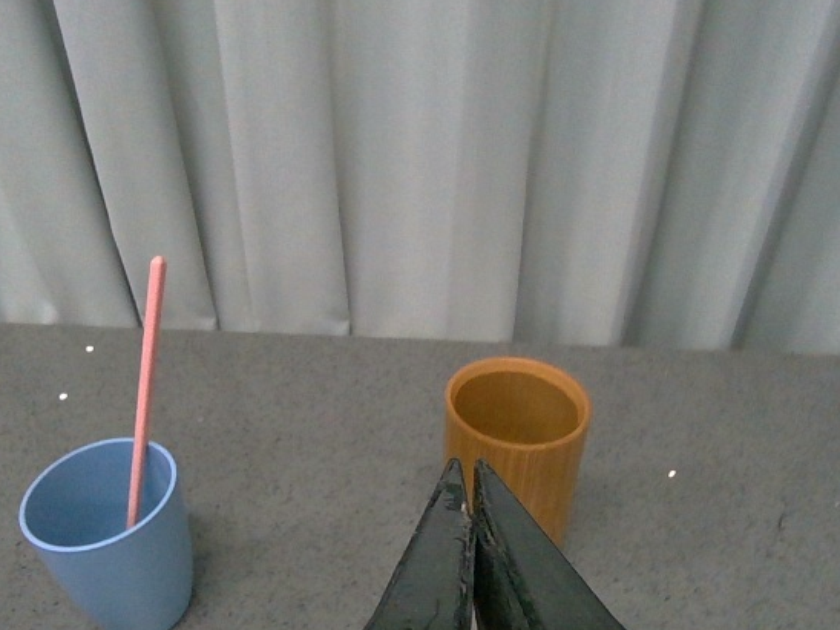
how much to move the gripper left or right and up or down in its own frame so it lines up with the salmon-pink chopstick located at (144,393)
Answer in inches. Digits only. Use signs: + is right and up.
-5.2, -3.9
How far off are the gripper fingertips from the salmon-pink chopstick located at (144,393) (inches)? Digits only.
9.2
